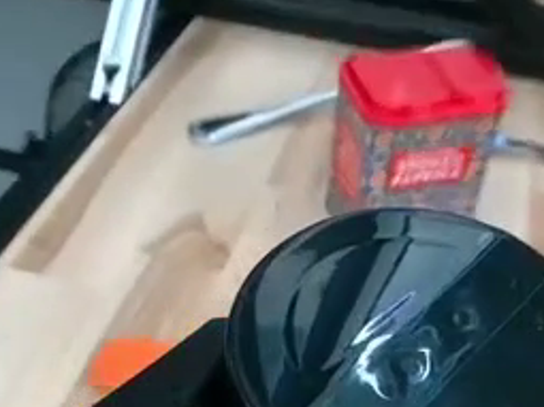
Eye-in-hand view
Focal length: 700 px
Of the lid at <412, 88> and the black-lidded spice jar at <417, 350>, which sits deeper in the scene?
The lid, it's more distant.
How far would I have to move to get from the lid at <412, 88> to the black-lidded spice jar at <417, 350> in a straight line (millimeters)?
Estimated: 214 millimeters.
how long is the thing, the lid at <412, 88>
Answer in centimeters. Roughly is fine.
7 centimeters, roughly.
